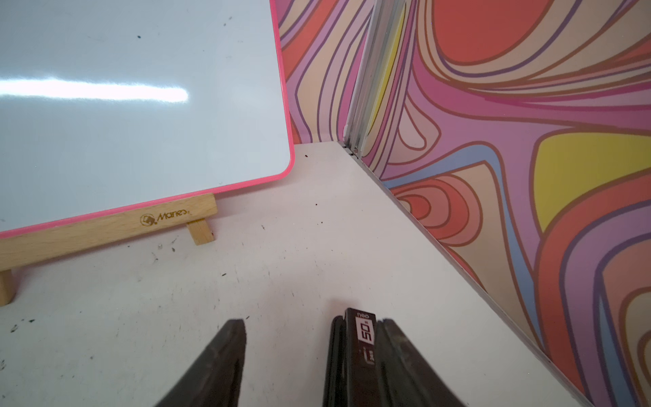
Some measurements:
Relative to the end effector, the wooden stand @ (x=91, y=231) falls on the left.
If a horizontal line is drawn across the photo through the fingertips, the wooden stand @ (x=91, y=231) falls above it.
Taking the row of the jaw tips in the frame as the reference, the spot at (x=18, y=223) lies above it.
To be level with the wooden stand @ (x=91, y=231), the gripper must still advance 8 centimetres.
